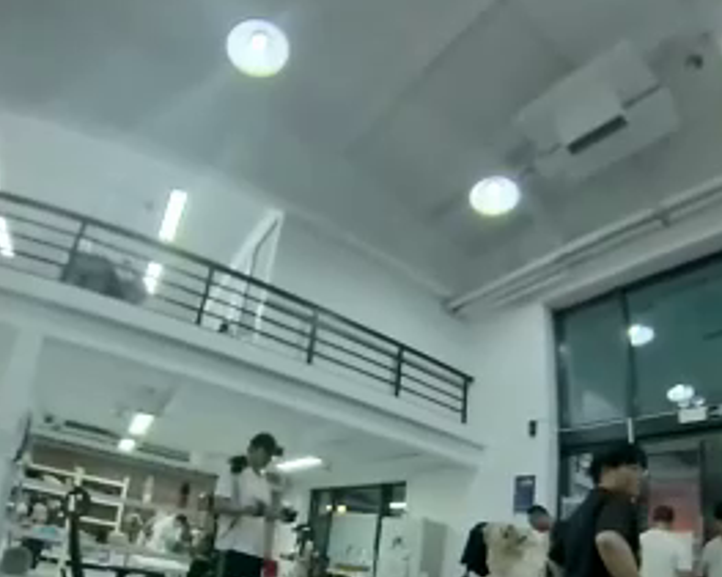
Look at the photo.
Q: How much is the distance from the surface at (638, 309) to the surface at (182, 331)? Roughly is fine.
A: around 533 cm
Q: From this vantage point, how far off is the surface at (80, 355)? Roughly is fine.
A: around 319 cm
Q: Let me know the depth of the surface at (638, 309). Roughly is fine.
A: around 512 cm
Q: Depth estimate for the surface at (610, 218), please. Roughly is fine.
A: around 553 cm
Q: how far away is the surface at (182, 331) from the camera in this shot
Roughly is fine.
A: around 352 cm
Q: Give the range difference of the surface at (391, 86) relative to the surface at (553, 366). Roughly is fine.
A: around -87 cm
